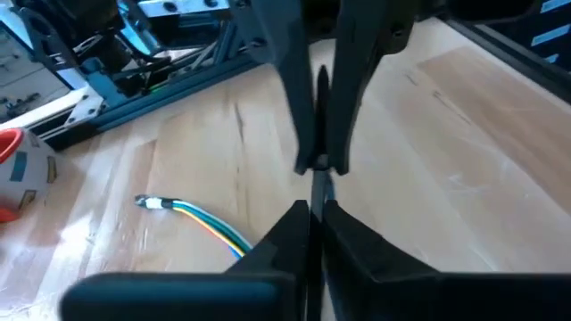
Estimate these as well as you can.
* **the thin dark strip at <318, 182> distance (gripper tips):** 2 centimeters.
